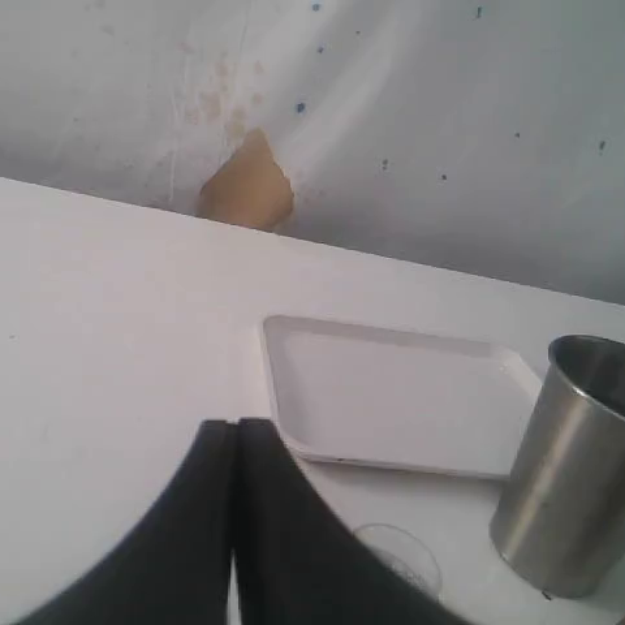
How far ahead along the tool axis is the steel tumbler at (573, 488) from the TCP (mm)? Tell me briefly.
The steel tumbler at (573, 488): 167 mm.
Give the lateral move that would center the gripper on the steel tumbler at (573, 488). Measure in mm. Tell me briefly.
172 mm right.
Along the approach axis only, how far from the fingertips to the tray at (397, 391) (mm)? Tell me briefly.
Something like 343 mm.
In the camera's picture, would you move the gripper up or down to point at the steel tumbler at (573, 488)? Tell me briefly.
Go down to aim at the steel tumbler at (573, 488).
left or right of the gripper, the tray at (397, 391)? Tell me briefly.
Should be right.
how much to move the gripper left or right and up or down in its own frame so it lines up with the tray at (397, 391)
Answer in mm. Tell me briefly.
Go 133 mm right and 184 mm down.
